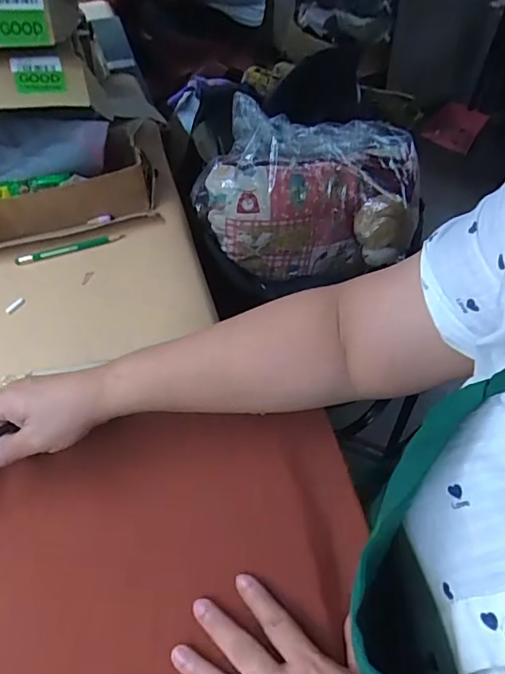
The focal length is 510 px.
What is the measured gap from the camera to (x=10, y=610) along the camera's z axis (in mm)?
347

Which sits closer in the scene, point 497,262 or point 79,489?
point 497,262

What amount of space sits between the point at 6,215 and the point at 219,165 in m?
0.236

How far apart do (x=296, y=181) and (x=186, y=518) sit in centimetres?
39.2

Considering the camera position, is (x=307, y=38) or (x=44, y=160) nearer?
(x=44, y=160)

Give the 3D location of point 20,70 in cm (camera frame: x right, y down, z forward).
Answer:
(-24.4, -27.9, 53.9)

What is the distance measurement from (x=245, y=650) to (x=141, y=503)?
11.7 centimetres

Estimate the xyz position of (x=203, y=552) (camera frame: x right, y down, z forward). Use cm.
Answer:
(-3.5, 15.3, 36.6)

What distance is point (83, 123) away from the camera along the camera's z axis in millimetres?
556

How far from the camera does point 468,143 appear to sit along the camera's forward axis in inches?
84.95

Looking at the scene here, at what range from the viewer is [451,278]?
0.278 metres

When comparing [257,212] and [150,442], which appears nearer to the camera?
[150,442]

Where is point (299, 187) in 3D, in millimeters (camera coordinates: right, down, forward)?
(54, -171, 589)

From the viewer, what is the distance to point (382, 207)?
60.0 centimetres

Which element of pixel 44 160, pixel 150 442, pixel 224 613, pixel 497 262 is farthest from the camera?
pixel 44 160

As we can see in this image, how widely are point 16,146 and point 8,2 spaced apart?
0.136 meters

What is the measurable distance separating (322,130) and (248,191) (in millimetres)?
145

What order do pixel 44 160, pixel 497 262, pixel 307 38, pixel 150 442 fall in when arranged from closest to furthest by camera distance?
1. pixel 497 262
2. pixel 150 442
3. pixel 44 160
4. pixel 307 38

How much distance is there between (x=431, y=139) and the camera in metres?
2.068

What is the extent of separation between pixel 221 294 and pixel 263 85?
33.5cm

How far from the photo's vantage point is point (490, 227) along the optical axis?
0.864ft

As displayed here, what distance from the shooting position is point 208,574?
0.360 meters

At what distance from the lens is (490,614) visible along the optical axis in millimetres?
210
